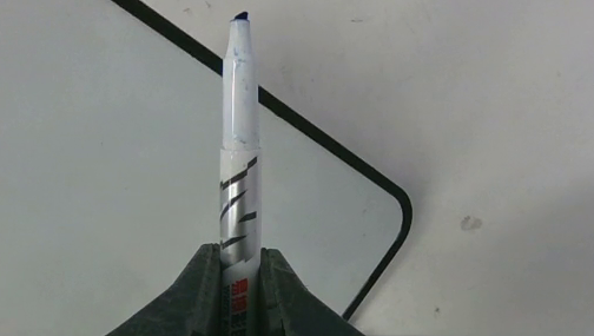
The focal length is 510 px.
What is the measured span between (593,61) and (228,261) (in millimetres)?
258

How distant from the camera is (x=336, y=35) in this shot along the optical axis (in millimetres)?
333

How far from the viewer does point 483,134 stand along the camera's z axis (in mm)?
302

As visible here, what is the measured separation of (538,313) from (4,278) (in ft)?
1.207

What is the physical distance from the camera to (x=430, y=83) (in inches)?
12.36

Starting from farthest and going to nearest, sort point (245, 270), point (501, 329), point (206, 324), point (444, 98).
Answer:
point (444, 98) > point (501, 329) > point (245, 270) > point (206, 324)

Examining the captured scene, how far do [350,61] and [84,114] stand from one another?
0.200 m

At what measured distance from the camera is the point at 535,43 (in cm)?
30.2

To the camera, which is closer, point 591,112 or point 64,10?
point 591,112

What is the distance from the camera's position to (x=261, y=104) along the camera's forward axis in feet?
1.101

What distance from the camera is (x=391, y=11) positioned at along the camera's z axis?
1.069ft

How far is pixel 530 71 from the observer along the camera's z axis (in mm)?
301

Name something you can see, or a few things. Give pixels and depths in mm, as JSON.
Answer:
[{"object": "marker", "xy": [239, 137], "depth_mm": 120}]

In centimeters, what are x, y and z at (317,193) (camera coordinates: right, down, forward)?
(1.2, 1.6, 31.3)

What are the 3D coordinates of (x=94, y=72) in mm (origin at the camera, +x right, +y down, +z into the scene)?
(-153, -72, 376)

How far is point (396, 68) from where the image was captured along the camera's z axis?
1.051 feet

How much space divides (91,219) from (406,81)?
0.237m

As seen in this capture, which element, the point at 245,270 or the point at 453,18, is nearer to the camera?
the point at 245,270
